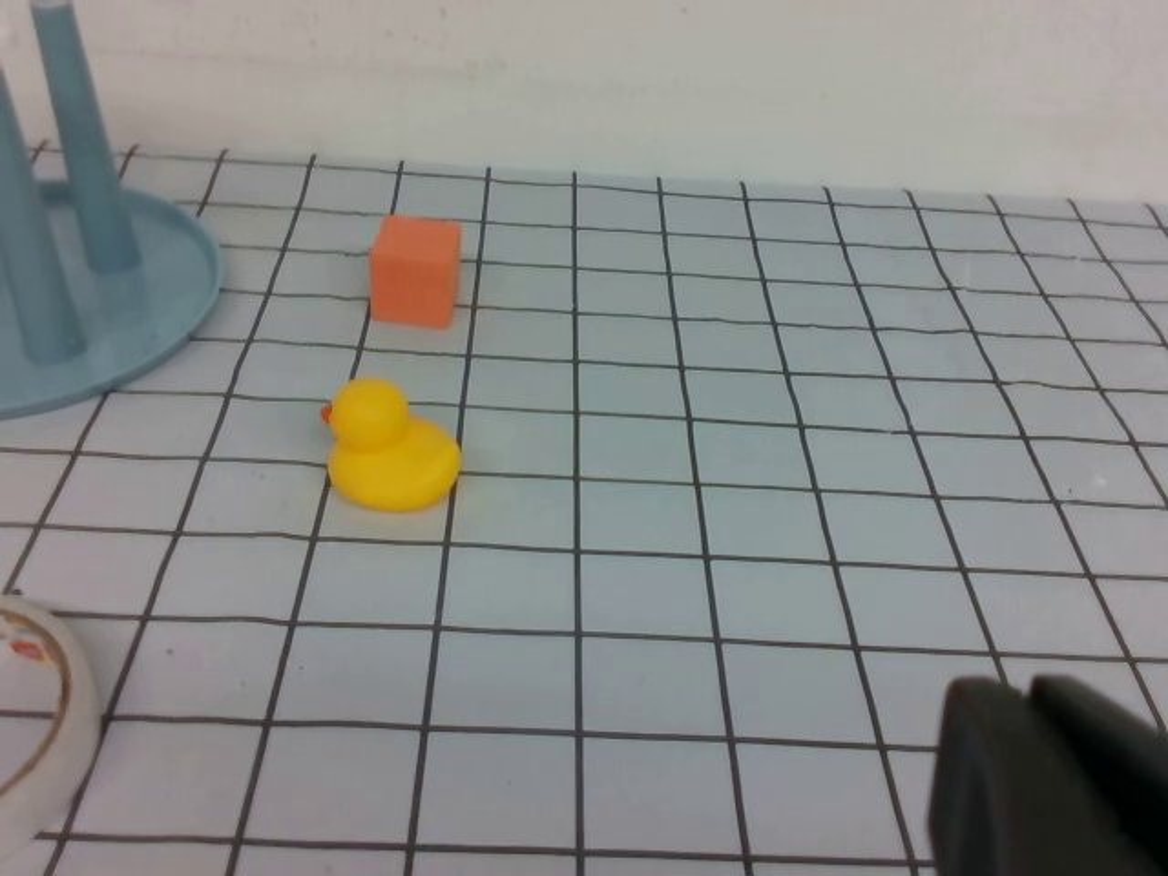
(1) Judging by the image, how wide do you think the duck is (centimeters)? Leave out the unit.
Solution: 4.6
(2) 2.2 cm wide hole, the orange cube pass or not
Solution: No.
